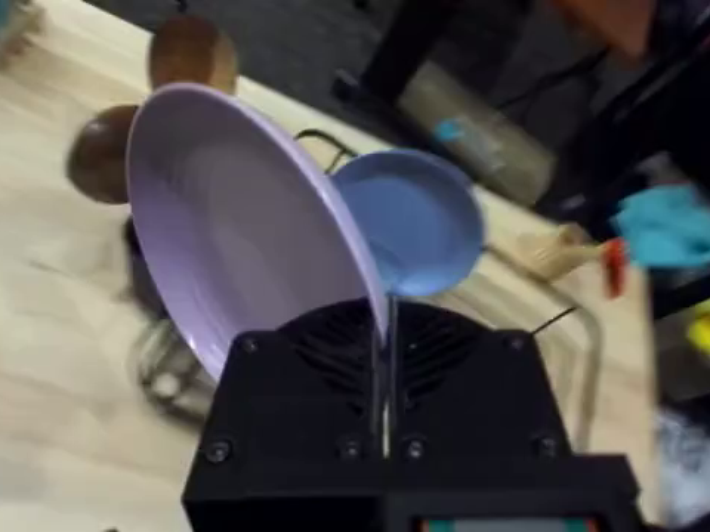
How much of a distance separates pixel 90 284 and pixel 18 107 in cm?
20.4

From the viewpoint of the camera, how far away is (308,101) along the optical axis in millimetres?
1981

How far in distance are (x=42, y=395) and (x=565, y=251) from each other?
58.8 cm

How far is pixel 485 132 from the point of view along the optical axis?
209.1cm

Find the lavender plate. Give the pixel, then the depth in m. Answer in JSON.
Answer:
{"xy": [230, 222], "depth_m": 0.248}

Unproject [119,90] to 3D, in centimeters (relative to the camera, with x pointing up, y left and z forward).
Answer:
(19.2, 25.7, 59.8)

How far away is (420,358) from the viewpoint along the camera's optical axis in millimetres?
156

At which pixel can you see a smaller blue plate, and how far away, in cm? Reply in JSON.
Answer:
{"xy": [413, 222], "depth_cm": 56.6}

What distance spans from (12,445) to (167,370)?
12.3 cm

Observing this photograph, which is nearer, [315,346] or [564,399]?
[315,346]

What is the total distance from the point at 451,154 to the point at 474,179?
0.454ft

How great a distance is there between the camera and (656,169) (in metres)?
2.39

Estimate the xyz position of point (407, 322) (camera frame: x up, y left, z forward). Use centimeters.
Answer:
(-1.8, -1.7, 17.1)

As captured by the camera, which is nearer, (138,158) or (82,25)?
(138,158)

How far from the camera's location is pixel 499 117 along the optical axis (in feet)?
7.12

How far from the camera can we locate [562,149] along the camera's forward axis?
97.10 inches

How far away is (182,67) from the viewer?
40.7 centimetres

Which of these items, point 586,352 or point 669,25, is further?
point 669,25

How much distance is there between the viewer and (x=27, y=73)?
565 mm
